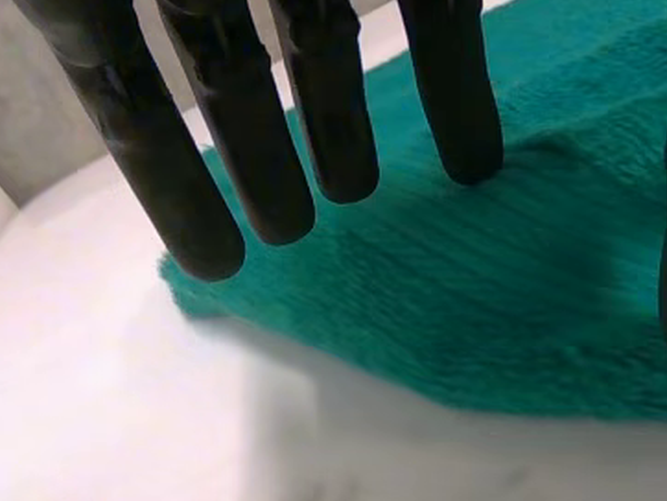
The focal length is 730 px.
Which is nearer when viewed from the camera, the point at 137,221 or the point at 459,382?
the point at 459,382

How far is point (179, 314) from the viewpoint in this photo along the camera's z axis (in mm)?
298

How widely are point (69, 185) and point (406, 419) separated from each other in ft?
1.877

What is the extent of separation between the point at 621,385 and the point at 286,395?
10.0 centimetres

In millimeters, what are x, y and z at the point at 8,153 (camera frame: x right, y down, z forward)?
(-290, -85, 708)

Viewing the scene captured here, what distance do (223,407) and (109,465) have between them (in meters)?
0.041

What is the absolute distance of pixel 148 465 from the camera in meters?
0.213

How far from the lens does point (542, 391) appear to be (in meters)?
0.149

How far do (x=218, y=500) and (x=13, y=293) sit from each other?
32.2 centimetres

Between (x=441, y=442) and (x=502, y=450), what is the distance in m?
0.016

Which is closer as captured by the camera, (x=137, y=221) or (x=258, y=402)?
(x=258, y=402)

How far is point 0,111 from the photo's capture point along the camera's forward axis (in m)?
0.693

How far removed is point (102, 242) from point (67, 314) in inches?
3.49

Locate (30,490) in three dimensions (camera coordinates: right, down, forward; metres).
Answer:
(-0.096, 0.077, 0.239)

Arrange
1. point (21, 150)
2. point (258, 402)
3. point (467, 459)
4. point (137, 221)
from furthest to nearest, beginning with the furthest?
point (21, 150)
point (137, 221)
point (258, 402)
point (467, 459)

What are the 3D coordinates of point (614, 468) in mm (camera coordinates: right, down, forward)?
(53, 41, 127)

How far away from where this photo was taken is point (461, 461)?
149 millimetres

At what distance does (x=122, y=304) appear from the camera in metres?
0.342

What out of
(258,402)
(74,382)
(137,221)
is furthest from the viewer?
(137,221)

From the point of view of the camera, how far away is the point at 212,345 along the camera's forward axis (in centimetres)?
25.8

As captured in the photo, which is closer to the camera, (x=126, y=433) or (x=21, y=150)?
(x=126, y=433)

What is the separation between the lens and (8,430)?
29.0cm

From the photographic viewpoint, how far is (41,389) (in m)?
0.307
